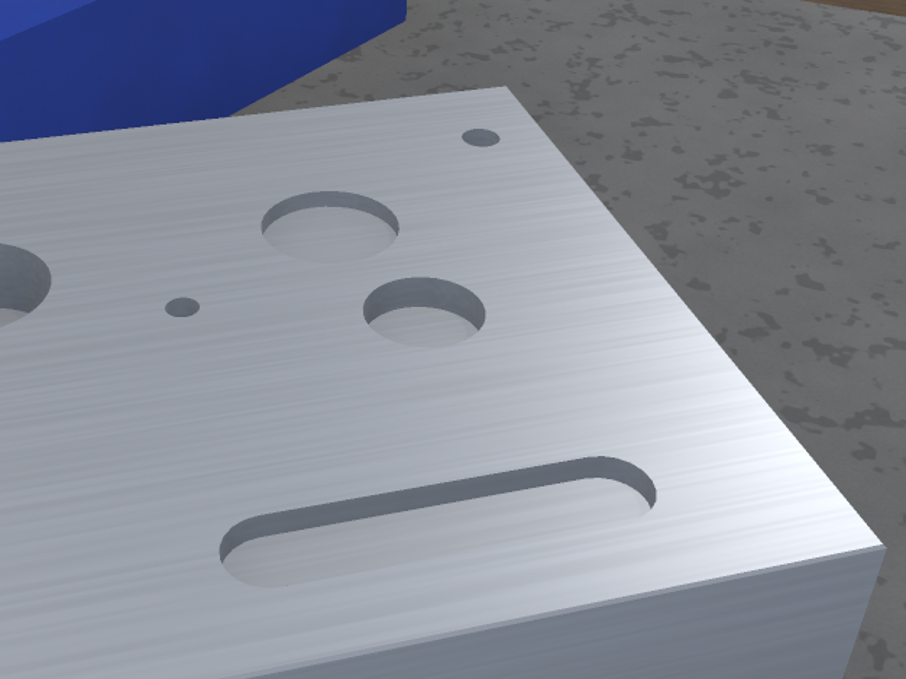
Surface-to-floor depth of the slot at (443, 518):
0.2 inches
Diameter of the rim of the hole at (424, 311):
0.9 inches
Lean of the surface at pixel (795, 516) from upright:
90°
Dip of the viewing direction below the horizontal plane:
36°
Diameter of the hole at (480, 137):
0.3 inches
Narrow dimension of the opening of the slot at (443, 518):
0.6 inches
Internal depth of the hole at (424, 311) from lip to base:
0.3 inches
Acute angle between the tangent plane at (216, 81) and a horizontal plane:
90°
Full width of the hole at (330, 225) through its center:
1.1 inches
